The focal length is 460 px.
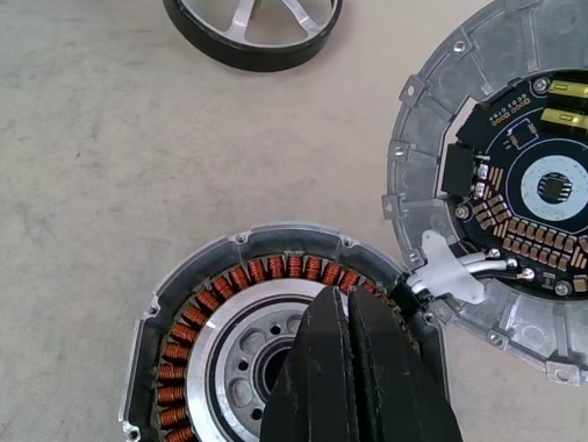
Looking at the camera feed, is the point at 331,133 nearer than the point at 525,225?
No

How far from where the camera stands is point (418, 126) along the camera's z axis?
0.12 meters

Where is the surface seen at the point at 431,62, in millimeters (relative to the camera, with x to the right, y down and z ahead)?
(35, -40, 118)

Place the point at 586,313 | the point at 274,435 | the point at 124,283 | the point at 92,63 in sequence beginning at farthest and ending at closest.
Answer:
the point at 92,63 → the point at 124,283 → the point at 586,313 → the point at 274,435

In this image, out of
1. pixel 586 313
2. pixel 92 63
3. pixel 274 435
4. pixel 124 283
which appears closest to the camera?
pixel 274 435

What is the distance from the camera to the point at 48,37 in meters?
0.21

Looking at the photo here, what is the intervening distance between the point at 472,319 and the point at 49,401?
0.13 meters

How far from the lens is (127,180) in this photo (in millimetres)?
181

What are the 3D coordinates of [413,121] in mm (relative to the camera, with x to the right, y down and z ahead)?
(32, -27, 125)

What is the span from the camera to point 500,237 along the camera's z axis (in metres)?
0.12

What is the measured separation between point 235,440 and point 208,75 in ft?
0.51

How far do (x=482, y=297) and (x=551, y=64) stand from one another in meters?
0.06

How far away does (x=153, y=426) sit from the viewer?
0.12m

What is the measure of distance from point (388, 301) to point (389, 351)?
0.06 metres

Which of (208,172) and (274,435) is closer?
(274,435)

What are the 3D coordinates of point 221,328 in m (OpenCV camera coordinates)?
(-0.019, 0.029, 0.123)

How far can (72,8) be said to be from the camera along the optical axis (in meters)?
0.22

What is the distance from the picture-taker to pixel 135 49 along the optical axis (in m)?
0.21

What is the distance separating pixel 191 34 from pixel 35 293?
0.413ft

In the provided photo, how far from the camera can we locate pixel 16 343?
149mm

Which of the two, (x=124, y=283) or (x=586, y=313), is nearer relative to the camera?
(x=586, y=313)

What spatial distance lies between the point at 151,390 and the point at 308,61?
0.16 metres

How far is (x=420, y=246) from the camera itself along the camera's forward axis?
12.9 cm
